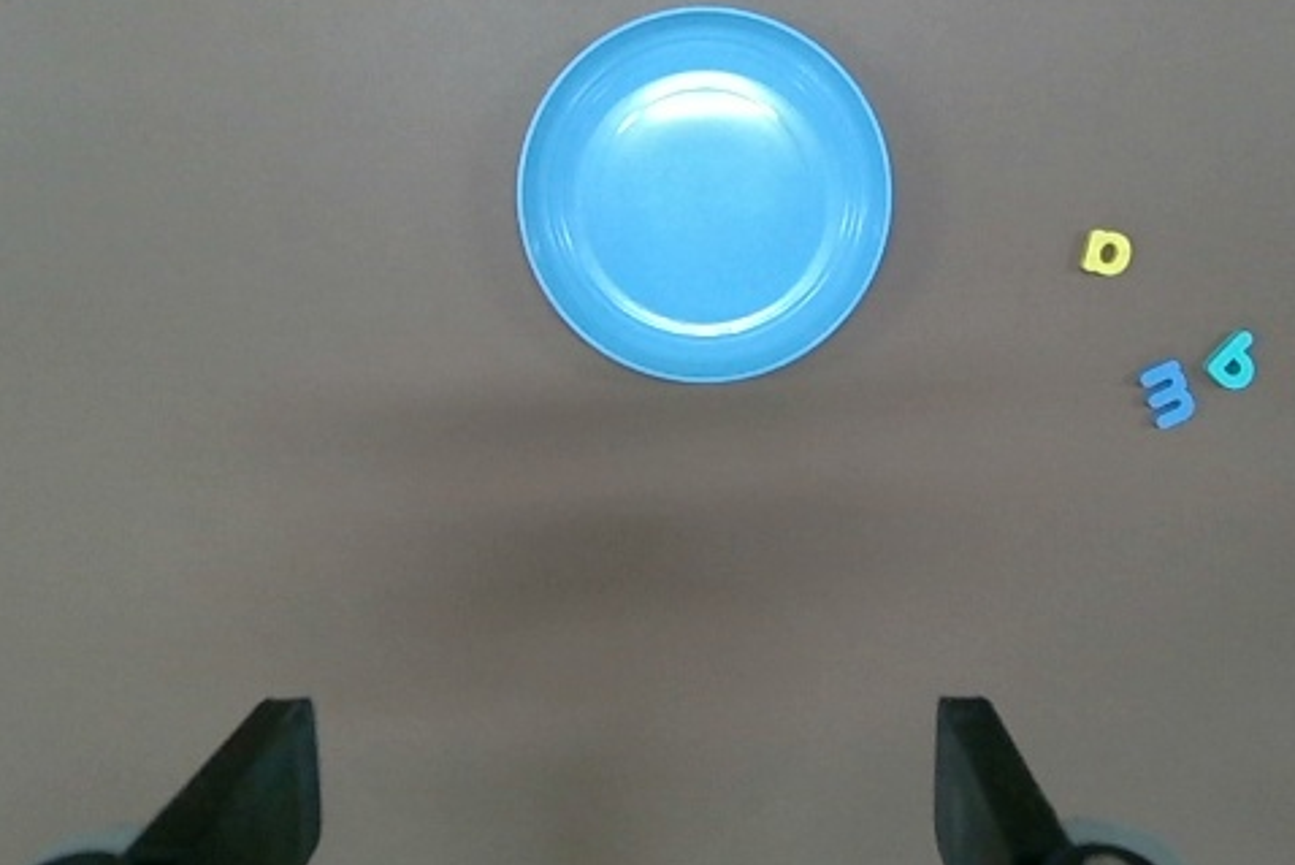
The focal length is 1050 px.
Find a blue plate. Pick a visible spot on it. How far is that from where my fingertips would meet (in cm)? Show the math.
Where the fingertips would meet: pixel (630, 721), depth ≈ 16.4 cm
Blue plate: pixel (703, 161), depth ≈ 56.8 cm
Forward = object depth - fingertip depth = 56.8 - 16.4 = 40.4 cm
Right of the fingertips ≈ 1.4 cm
Down from the fingertips ≈ -15.0 cm
Distance = √(forward² + right² + down²) = √(40.4² + 1.4² + (-15.0)²) = 43.1 cm
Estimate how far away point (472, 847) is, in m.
0.630
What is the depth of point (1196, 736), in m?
0.637
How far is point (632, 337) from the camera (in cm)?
57.2
